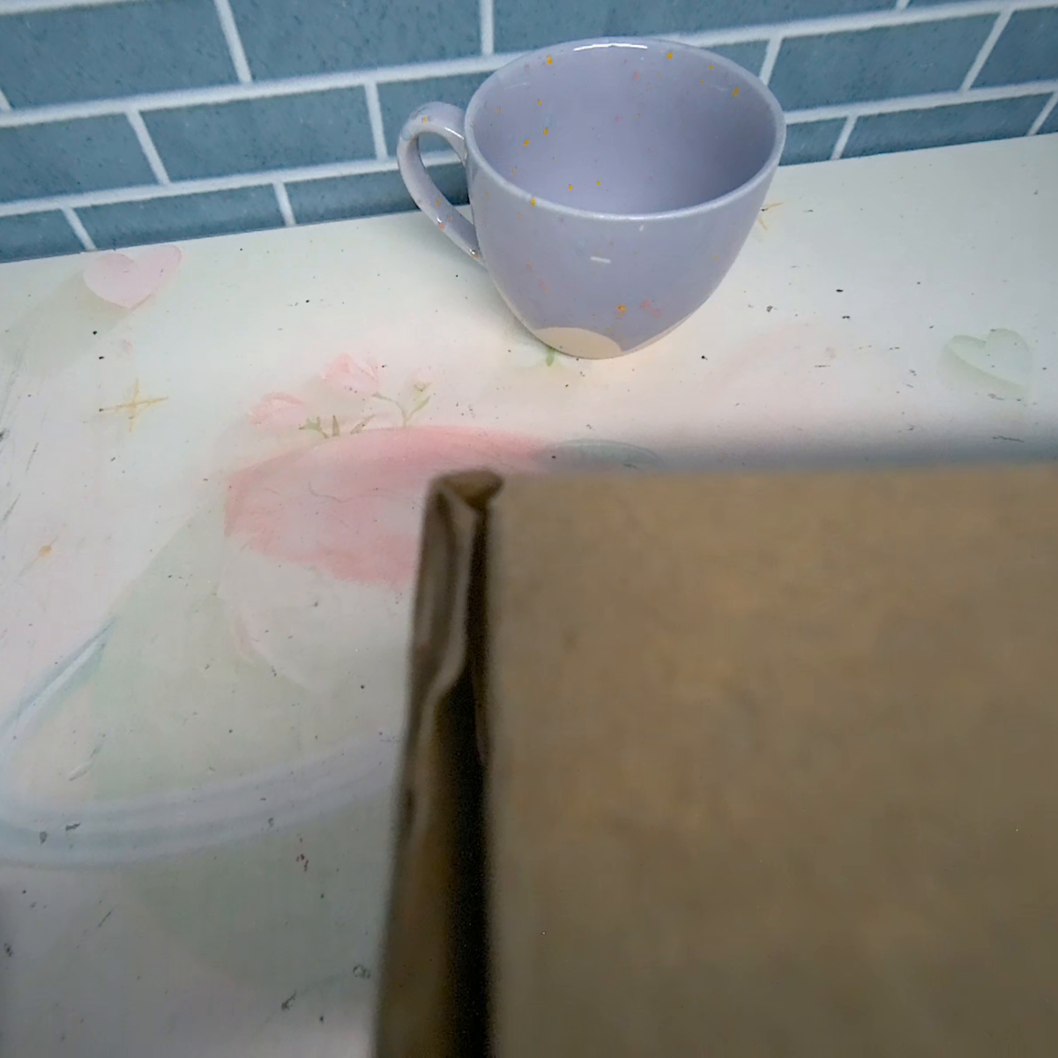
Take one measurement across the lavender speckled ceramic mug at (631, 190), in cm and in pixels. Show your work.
Actual span ≈ 12.3 cm
Opposite edges: (516, 60), (716, 286)
Span in pixels = √((716 − 516)² + (286 − 60)²) = 302 px
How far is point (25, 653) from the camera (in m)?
0.223
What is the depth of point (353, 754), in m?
0.198
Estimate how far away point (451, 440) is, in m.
0.259
